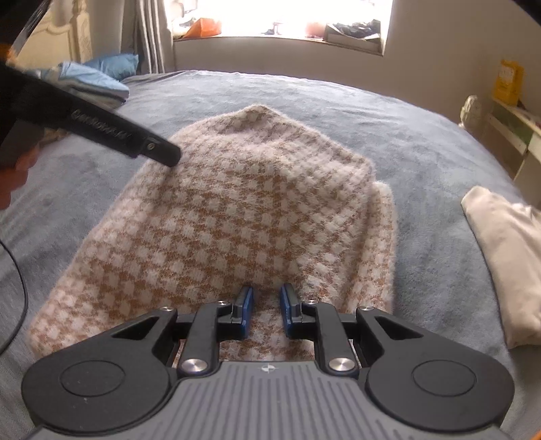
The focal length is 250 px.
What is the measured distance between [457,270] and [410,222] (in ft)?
0.258

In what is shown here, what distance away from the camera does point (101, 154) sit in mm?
322

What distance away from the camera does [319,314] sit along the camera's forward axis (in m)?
0.088

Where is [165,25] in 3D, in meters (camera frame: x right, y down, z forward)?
(-0.709, -1.408, 1.189)

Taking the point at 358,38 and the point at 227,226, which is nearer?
the point at 227,226

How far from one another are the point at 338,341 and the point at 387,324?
2.4 cm

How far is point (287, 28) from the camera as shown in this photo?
5.196 ft

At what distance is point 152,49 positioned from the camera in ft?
3.966

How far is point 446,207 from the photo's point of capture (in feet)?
0.911

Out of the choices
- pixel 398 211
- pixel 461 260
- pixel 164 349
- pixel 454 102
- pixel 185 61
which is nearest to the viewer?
pixel 164 349

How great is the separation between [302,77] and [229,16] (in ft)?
3.653

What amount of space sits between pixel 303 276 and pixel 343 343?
6.1 cm

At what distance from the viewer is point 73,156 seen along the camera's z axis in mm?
328

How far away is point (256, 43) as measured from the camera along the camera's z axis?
4.011ft

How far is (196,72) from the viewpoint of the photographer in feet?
2.595

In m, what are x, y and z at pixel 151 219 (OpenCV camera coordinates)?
(-0.069, -0.006, 0.138)

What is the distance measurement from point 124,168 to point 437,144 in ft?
1.927

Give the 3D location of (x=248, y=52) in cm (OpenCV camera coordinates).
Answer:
(-12.7, -109.4, 127.6)

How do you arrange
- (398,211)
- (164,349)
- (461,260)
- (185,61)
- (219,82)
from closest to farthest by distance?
(164,349) < (461,260) < (398,211) < (219,82) < (185,61)

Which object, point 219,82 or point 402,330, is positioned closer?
point 402,330

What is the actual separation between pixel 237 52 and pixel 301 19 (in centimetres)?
63.3

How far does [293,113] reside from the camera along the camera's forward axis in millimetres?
455

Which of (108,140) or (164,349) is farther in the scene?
(108,140)
